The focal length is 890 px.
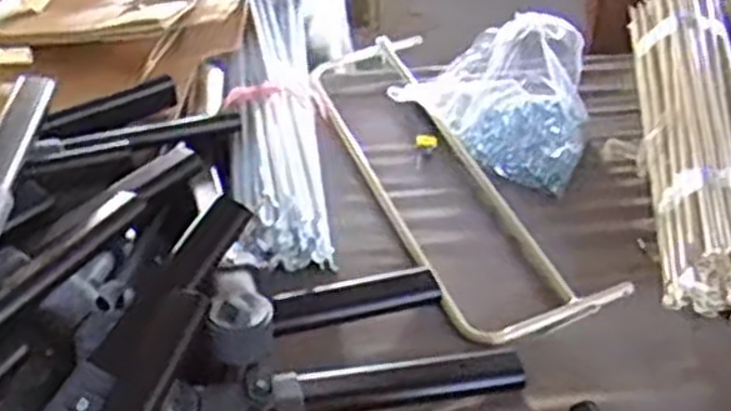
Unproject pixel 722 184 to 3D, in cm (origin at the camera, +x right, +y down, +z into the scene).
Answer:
(41.7, -2.5, 102.4)

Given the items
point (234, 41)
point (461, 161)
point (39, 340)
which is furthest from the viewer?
point (234, 41)

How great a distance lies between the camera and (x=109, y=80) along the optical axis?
135.0 centimetres

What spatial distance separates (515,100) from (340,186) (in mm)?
279

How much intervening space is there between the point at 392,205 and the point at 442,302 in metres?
0.21

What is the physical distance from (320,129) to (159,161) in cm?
29.7

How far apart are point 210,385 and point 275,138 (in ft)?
1.38

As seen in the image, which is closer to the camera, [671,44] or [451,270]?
[451,270]

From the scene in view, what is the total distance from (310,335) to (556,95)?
0.54 metres

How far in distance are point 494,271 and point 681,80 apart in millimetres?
364

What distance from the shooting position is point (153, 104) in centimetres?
124.8

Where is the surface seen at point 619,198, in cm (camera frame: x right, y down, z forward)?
(33.5, -1.0, 116.4)

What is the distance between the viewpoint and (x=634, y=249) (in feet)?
3.58

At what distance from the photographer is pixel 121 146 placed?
3.536ft

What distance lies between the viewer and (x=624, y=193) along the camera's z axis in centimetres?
116.9

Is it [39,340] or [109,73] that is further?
[109,73]

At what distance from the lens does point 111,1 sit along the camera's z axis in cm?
146.5

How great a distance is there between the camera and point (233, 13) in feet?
4.46

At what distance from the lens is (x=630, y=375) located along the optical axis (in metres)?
0.92

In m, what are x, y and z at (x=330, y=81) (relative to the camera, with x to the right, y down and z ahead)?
(-0.055, -0.195, 1.416)

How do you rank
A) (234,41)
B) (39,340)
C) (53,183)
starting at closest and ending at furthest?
(39,340) → (53,183) → (234,41)

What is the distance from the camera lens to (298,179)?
3.679 feet

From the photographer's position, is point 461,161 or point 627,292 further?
point 461,161
